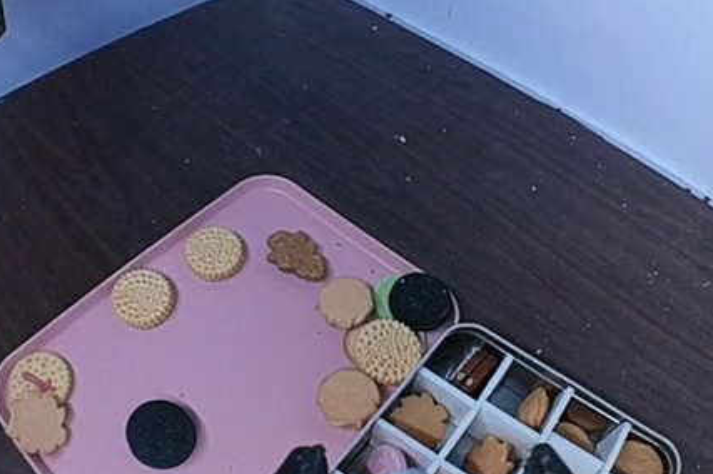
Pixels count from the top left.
[request] Turn the image a quarter turn anticlockwise: which of the round golden cookie near (x=144, y=292) or the black cookie near (x=162, y=431) is then nearer the right-hand edge?
[reply] The black cookie
[request] When the gripper slides sideways to push the black cookie near (x=162, y=431), which side of the gripper trails, right or left, from the camera's view?
[reply] Right
[request] Should a hand pushing the round golden cookie near (x=144, y=292) toward the gripper rest on its left side, camera's view?
[reply] Yes
[request] Camera's-eye view: which sideways move, right or left, would risk hitting the round golden cookie near (x=144, y=292)?
[reply] Left
